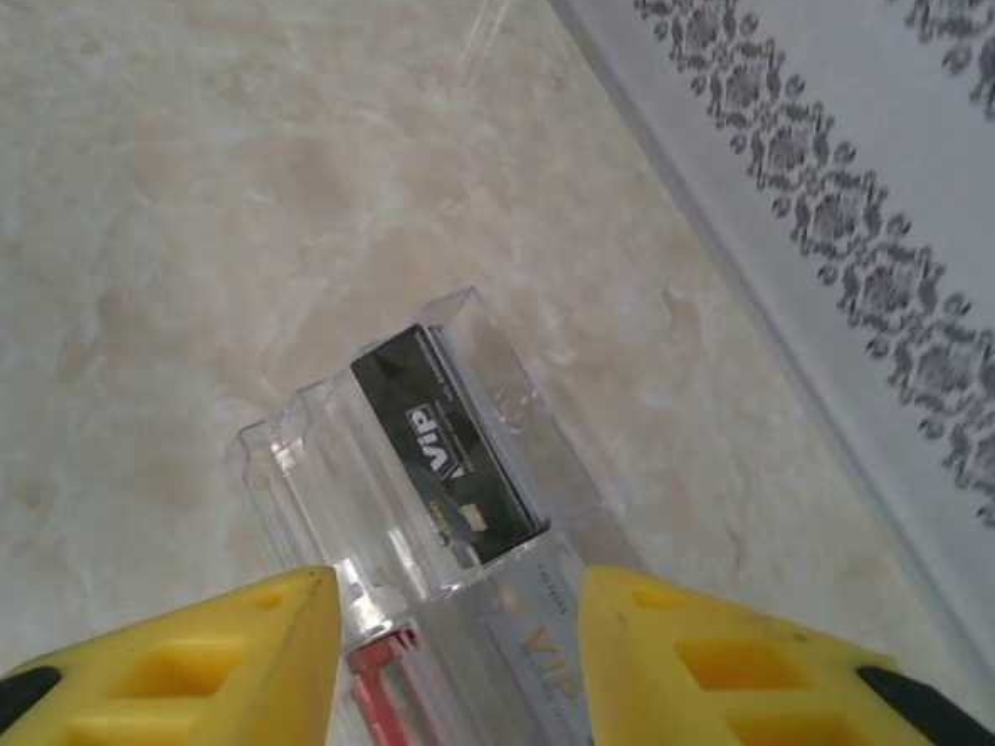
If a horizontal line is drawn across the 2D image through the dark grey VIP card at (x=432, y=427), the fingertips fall below it.
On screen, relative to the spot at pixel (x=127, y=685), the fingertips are higher.
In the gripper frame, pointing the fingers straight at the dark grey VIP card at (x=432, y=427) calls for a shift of 0.4 inches to the left and 2.6 inches down.
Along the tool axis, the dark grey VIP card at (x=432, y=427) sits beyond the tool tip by 5.8 inches.
